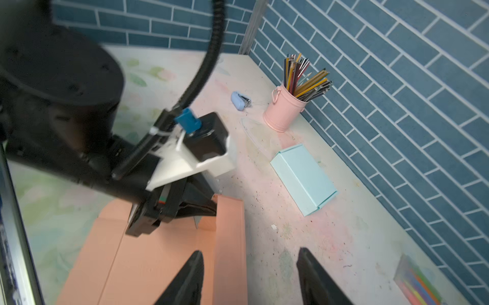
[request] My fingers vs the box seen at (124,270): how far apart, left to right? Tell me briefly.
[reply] Should be 16.2 centimetres to the left.
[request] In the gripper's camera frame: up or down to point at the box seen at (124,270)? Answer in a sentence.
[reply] That's a move down.
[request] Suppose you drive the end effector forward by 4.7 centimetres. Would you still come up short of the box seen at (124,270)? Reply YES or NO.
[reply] YES
